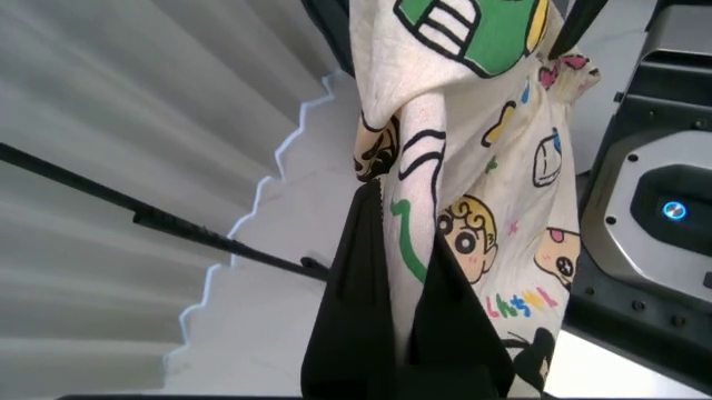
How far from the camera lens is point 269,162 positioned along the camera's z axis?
4.990 feet

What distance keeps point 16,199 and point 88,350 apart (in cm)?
55.3

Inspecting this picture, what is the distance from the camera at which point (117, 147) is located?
1.083m

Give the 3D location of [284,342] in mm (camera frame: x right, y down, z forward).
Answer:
(-240, 485, 1240)

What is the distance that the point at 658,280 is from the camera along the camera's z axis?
27.9cm

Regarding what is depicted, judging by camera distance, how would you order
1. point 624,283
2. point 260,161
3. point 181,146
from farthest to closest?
point 260,161 → point 181,146 → point 624,283

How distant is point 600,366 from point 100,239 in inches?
51.45

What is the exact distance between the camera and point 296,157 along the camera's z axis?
154.4cm

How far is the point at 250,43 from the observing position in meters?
1.287

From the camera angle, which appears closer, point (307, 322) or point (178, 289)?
point (307, 322)

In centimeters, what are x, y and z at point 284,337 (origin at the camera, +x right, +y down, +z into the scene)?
(-24.2, 46.8, 124.8)

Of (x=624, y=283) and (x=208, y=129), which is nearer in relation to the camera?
(x=624, y=283)

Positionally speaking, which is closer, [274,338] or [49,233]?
[49,233]

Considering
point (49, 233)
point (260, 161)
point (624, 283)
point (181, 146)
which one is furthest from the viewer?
point (260, 161)

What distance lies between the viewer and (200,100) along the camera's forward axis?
1.227 meters

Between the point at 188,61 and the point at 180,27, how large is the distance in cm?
10.1

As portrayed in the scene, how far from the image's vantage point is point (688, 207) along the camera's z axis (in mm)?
301

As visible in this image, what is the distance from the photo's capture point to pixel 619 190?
1.016 ft

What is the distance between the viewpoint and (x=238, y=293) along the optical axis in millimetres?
1415

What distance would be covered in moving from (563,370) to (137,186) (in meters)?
1.273

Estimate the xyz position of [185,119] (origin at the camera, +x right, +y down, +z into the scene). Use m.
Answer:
(-0.566, -0.278, 1.204)

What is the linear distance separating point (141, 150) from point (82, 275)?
0.427 meters

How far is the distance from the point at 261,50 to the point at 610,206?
1.291 meters
